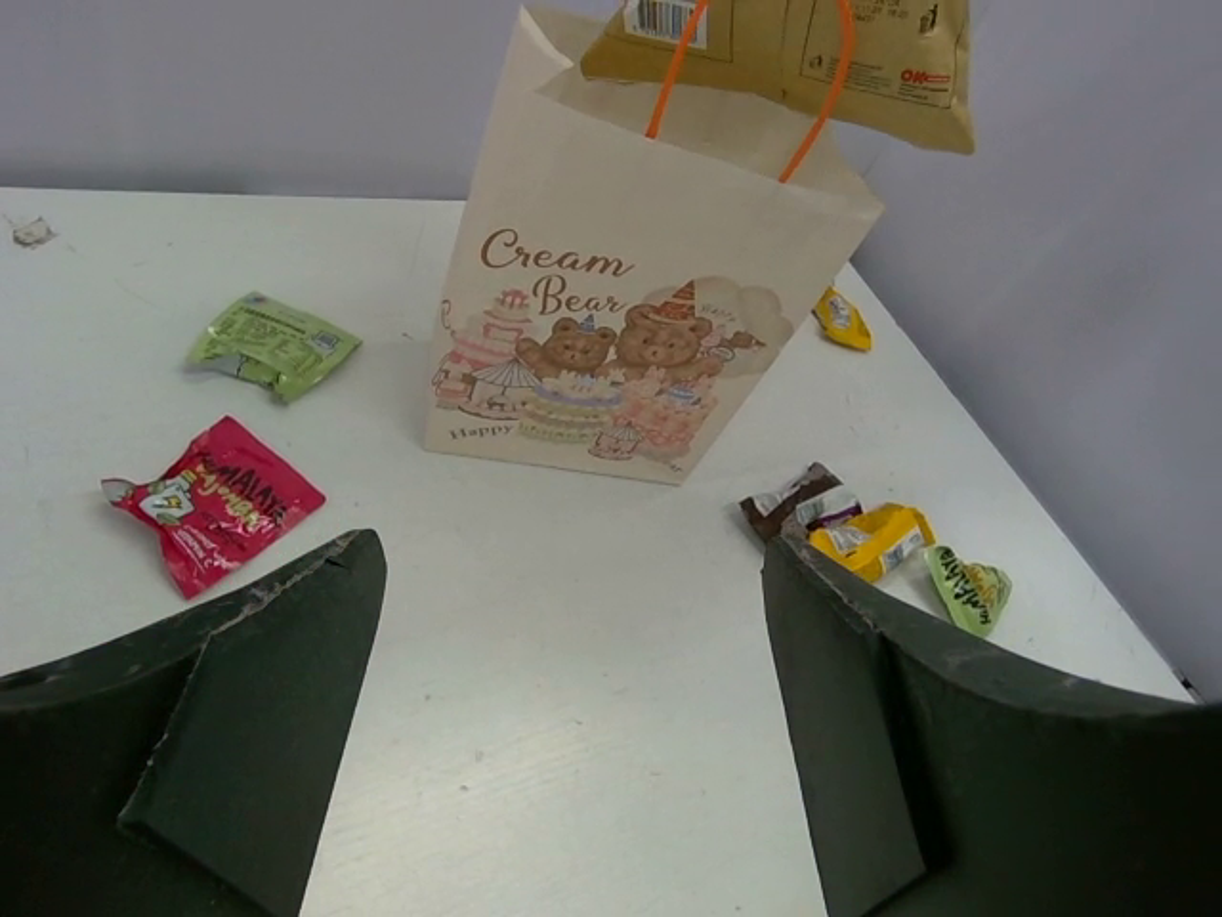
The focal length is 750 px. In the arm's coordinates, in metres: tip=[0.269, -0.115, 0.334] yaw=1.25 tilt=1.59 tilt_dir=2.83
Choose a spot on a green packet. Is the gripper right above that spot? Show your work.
Green packet: at (264, 342)
Where the gripper would land: (361, 878)
Offset right in the image ~ -0.139 m
Offset up in the image ~ 0.316 m
Image right, in the arm's axes = (cos(yaw), sin(yaw)) = (cos(1.25), sin(1.25)) = (0.315, 0.949)
Image up, in the arm's axes = (-sin(yaw), cos(yaw)) = (-0.949, 0.315)
Move = offset right * image right + offset up * image up = -0.139 * (0.315, 0.949) + 0.316 * (-0.949, 0.315) = (-0.344, -0.032) m
New position = tip + move = (0.269, -0.115) + (-0.344, -0.032) = (-0.075, -0.147) m
Length of the move = sqrt((-0.344)**2 + (-0.032)**2) = 0.345 m
Lined up (within 0.02 m)? 0.345 >= 0.02, so no
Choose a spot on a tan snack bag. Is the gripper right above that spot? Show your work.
Tan snack bag: at (774, 48)
Where the gripper would land: (361, 878)
Offset right in the image ~ 0.084 m
Offset up in the image ~ 0.290 m
Image right, in the arm's axes = (cos(yaw), sin(yaw)) = (cos(1.25), sin(1.25)) = (0.315, 0.949)
Image up, in the arm's axes = (-sin(yaw), cos(yaw)) = (-0.949, 0.315)
Move = offset right * image right + offset up * image up = 0.084 * (0.315, 0.949) + 0.290 * (-0.949, 0.315) = (-0.249, 0.171) m
New position = tip + move = (0.269, -0.115) + (-0.249, 0.171) = (0.020, 0.056) m
Length of the move = sqrt((-0.249)**2 + 0.171**2) = 0.302 m
Lined up (within 0.02 m)? 0.302 >= 0.02, so no
